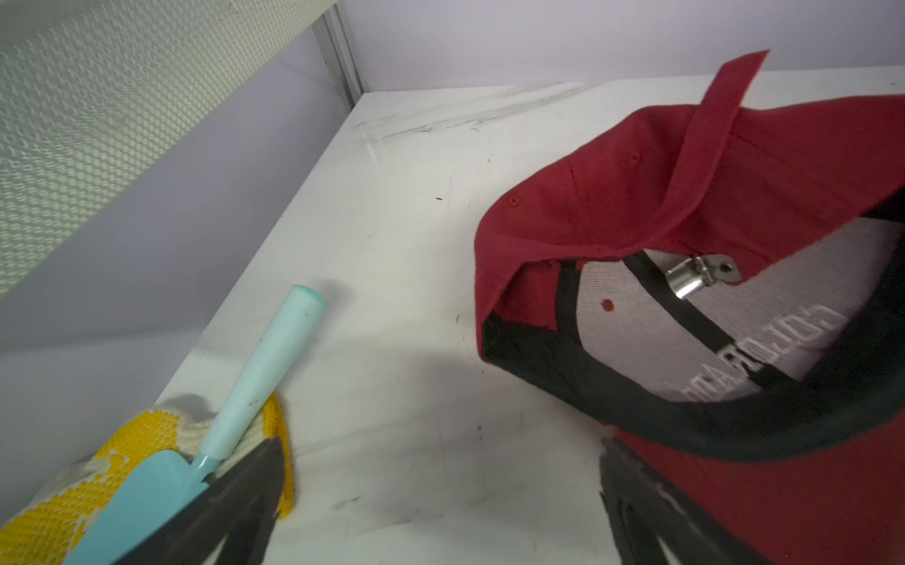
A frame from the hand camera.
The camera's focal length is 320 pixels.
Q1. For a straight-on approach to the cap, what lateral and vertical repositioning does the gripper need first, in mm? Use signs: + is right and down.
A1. (148, -6)

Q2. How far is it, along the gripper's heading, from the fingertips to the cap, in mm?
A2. 111

